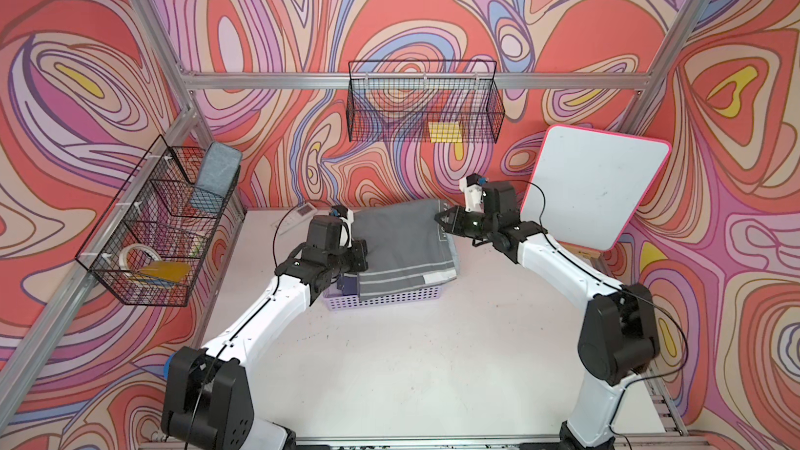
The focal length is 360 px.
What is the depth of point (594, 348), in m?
0.52
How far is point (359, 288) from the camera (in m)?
0.86
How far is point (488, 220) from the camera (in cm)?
76.1
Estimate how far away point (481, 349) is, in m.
0.92
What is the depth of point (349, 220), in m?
0.78
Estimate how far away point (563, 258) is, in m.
0.59
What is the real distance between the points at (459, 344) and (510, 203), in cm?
41.3
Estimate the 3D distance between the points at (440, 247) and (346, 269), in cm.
27.8
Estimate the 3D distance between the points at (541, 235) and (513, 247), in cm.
5.3
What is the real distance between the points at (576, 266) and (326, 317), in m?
0.65
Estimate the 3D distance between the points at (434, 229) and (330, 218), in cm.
30.6
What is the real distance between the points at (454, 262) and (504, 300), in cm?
20.8
